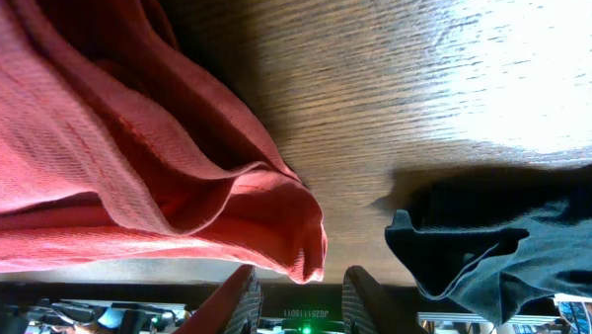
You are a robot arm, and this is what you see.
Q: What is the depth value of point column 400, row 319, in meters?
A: It's roughly 0.062 meters from the lens.
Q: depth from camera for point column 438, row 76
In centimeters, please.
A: About 7.1 centimeters.
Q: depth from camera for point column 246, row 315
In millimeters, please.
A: Approximately 86 millimeters.
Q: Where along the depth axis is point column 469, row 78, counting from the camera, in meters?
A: It's 0.071 meters away.
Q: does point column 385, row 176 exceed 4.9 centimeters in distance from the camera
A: Yes.
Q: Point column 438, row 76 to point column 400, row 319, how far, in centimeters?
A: That's roughly 5.2 centimeters.
